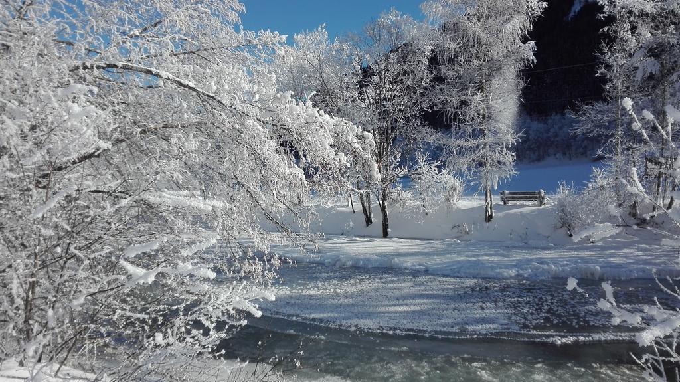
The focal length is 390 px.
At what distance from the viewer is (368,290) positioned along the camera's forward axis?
9.27m

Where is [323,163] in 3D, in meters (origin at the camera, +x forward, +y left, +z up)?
(3.55, 0.15, 0.25)

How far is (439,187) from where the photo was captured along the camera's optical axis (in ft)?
55.0

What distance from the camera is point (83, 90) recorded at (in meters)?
2.07

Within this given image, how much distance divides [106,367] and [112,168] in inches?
57.7

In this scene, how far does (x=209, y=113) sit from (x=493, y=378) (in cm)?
492

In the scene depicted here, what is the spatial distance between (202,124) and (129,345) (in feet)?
6.54

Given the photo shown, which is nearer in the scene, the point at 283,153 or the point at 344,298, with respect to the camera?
the point at 283,153

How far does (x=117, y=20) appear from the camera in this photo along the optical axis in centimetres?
310

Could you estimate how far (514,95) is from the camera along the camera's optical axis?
1448 cm

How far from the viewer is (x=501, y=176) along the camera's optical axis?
14734mm

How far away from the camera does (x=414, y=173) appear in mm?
16969

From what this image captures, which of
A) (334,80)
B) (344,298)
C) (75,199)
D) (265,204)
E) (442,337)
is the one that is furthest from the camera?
(334,80)

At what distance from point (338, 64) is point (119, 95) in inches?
548

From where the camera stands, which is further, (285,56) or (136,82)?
(285,56)

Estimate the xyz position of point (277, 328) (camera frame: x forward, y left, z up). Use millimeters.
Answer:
(7242, 1170, -2562)

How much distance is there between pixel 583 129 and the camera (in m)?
14.9

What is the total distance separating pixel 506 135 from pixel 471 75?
2.50 meters

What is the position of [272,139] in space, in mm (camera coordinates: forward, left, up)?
(3396, 589, 453)

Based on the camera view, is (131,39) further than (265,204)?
No

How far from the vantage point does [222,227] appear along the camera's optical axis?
3.63 metres

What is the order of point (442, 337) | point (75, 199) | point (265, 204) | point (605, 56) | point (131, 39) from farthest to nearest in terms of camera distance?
point (605, 56)
point (442, 337)
point (265, 204)
point (131, 39)
point (75, 199)

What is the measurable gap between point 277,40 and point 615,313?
3.45m
